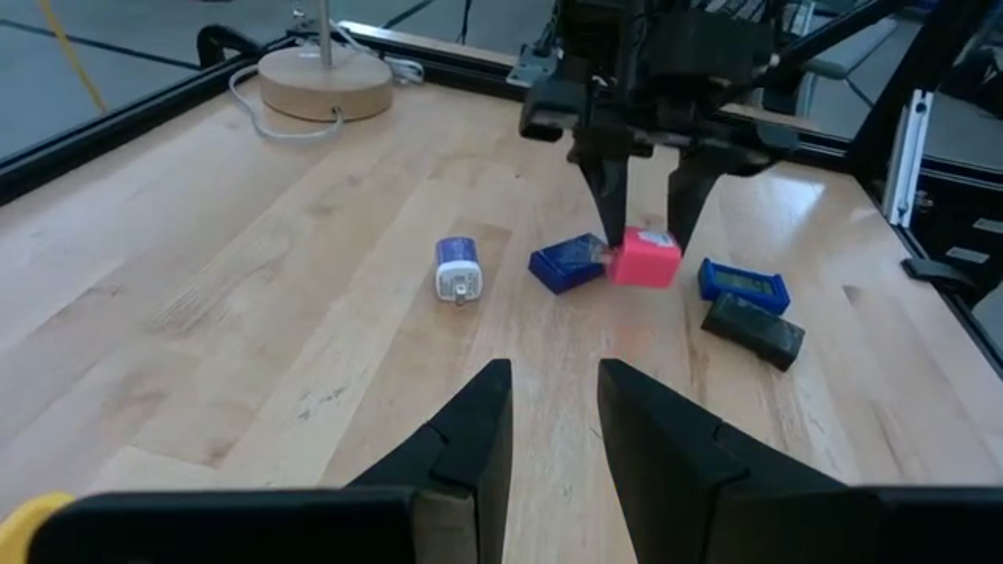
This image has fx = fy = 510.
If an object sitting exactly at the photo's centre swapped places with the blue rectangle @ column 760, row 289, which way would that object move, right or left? right
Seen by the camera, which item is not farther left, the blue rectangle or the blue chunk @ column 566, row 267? the blue rectangle
